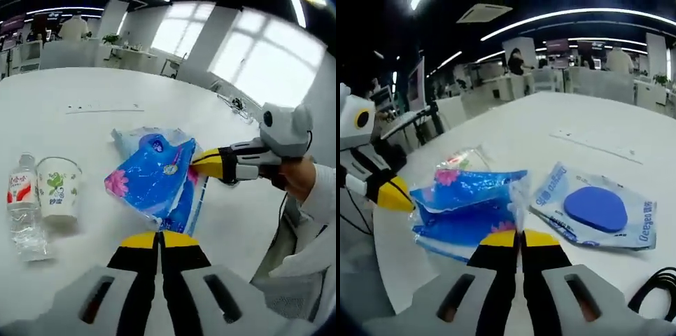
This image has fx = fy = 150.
Which is closer: the blue floral packet at (159, 184), pixel (159, 88)? Answer: Looks like the blue floral packet at (159, 184).
Estimate how far from the lens pixel (247, 159) is. Use metres. No need to be exact. Answer: I'd estimate 0.18 meters.
What depth would a depth sensor at the camera report for the paper cup at (59, 189), in metres? No need to be exact. Answer: Around 0.15 meters.
Could you estimate how far pixel (190, 127) is from the camera, in metres? No need to be exact. Answer: About 0.52 meters.
What is the depth value of pixel (247, 70), in metres? No need to be exact. Answer: 1.78 meters from the camera.
